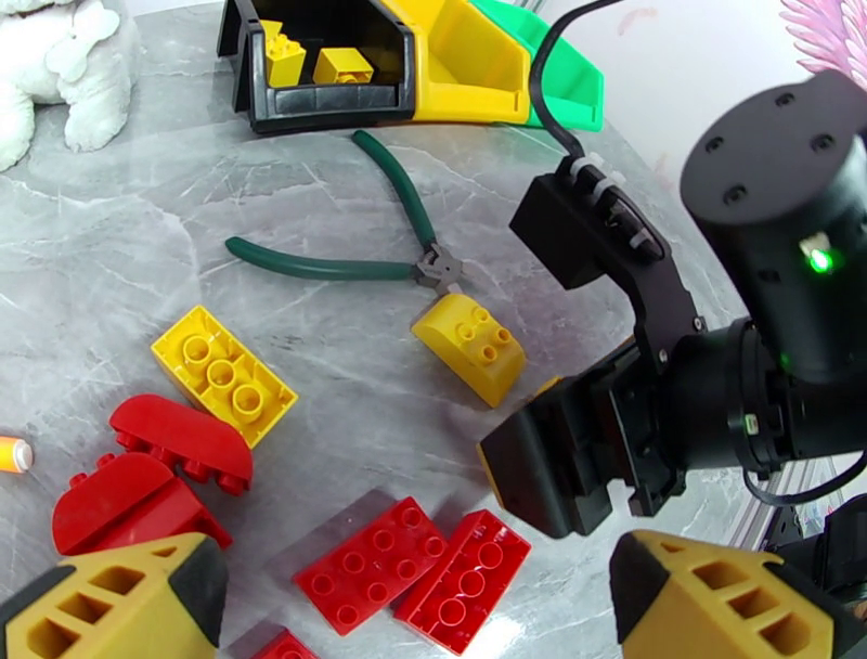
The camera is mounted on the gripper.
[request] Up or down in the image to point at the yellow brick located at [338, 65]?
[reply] Up
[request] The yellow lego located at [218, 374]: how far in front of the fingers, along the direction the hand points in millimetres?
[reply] About 100 mm
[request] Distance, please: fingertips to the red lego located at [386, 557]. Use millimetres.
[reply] About 95 mm
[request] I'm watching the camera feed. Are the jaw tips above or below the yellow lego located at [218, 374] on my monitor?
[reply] Below
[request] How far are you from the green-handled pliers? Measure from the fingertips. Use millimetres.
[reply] About 195 mm
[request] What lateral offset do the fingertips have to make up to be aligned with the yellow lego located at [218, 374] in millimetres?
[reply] Left by 91 mm
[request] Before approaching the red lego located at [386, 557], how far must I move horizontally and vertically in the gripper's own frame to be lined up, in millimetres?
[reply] Left by 17 mm, down by 75 mm
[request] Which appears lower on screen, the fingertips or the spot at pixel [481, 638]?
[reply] The spot at pixel [481, 638]
